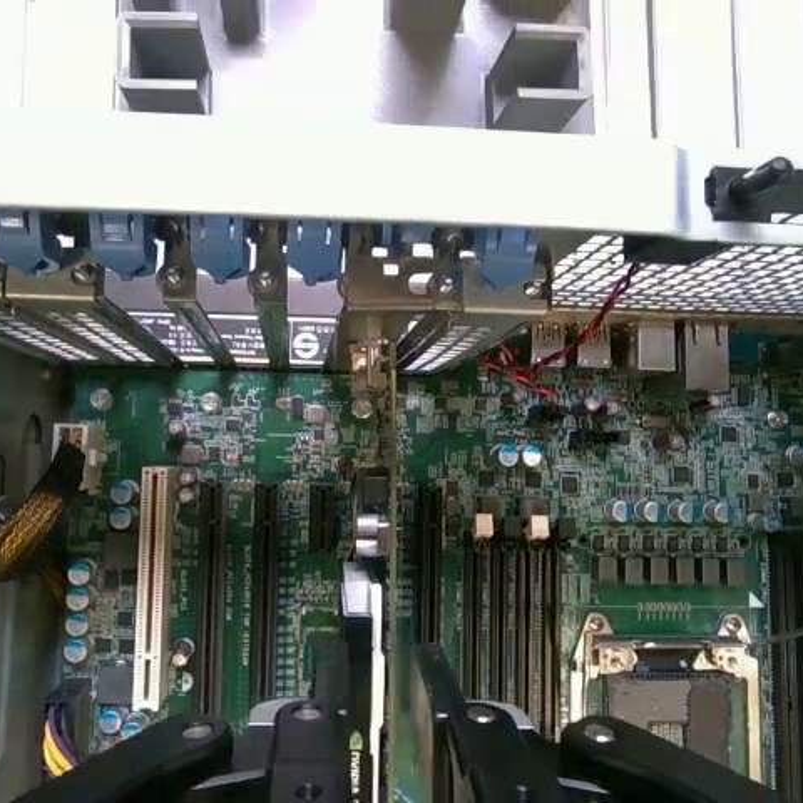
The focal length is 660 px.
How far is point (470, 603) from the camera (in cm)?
25.0
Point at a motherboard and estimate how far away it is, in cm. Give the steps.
Pixel: (588, 526)
Endpoints: (68, 586), (767, 579)
Size in the image = √((767 − 68)² + (586 − 579)²) = 699 px
Physical size ≈ 27.2 cm
Distance = focal length × physical size ÷ size in the image = 660 × 27.2 ÷ 699 = 25.7 cm
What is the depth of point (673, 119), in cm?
30.0
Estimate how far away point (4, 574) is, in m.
0.187
